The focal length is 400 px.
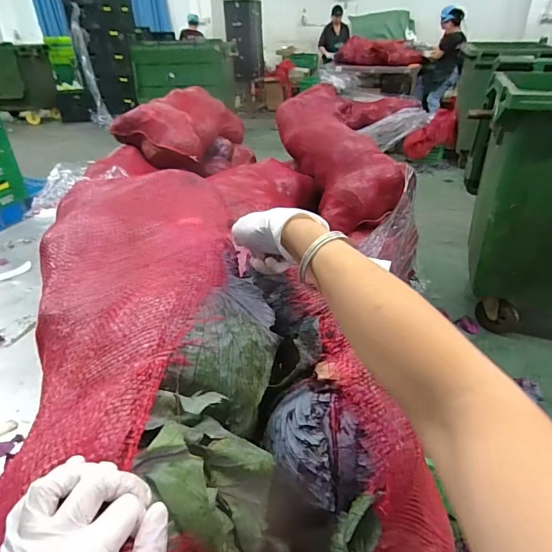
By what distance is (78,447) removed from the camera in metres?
0.28

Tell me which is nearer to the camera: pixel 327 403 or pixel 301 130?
pixel 327 403

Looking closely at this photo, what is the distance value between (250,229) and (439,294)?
77.02 inches

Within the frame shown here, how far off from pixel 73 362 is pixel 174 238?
20.9 centimetres

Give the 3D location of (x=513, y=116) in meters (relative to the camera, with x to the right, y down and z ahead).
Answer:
(0.845, -0.567, 1.420)

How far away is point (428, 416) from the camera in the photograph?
248mm

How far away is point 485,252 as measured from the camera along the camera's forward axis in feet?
5.53

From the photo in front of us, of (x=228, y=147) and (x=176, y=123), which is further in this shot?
(x=228, y=147)

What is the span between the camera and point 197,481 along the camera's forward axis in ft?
0.91

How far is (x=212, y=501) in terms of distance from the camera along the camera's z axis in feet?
0.91

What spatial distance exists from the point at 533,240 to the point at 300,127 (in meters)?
1.05

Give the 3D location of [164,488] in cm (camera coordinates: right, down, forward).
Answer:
(-7.6, 14.5, 27.2)

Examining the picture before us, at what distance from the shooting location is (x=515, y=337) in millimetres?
1812

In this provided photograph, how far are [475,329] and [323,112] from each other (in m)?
1.22

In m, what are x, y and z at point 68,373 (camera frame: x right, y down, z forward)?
(-0.189, 0.088, 0.363)

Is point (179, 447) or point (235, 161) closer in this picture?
point (179, 447)

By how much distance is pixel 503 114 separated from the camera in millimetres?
1446

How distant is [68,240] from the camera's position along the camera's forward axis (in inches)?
21.64

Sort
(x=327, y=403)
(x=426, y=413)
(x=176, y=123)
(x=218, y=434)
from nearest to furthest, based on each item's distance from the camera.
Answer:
(x=426, y=413) < (x=218, y=434) < (x=327, y=403) < (x=176, y=123)

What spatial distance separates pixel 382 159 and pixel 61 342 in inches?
52.54

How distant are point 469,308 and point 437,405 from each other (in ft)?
6.25

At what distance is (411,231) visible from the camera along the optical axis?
1624mm

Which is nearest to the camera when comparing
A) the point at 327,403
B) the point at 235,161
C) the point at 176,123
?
the point at 327,403
